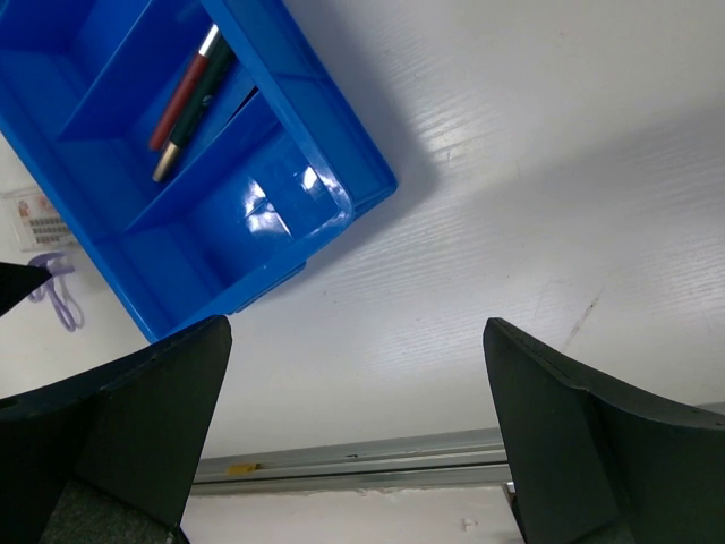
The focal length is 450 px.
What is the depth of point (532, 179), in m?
0.263
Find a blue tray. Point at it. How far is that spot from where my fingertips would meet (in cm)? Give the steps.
Where the fingertips would meet: pixel (354, 326), depth: about 14.9 cm
Blue tray: pixel (275, 176), depth: about 32.5 cm
Forward = object depth - fingertip depth = 32.5 - 14.9 = 17.6 cm
Right of the fingertips: about -6.5 cm
Down from the fingertips: about -8.7 cm
Total distance = sqrt(forward^2 + right^2 + down^2) = sqrt(17.6^2 + (-6.5)^2 + (-8.7)^2) = 20.7 cm
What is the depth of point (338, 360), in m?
0.363
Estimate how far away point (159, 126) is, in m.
0.334
